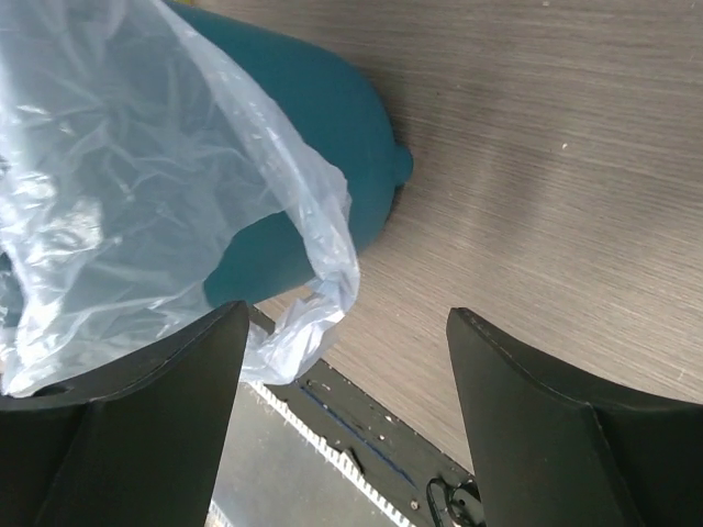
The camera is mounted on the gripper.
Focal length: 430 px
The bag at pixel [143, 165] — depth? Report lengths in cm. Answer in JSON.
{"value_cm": 17.8}
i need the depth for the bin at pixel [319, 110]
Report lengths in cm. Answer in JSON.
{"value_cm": 27.6}
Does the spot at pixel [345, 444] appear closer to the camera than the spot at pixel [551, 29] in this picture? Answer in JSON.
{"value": false}
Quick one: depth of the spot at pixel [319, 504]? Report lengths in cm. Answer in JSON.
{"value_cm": 56.5}
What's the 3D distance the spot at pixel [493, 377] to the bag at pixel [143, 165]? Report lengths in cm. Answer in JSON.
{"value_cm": 15.8}
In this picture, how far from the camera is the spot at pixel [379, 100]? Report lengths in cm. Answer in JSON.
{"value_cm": 34.8}
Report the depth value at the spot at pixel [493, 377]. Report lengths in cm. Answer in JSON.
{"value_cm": 10.2}
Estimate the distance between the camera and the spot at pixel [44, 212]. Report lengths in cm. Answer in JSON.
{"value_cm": 16.0}
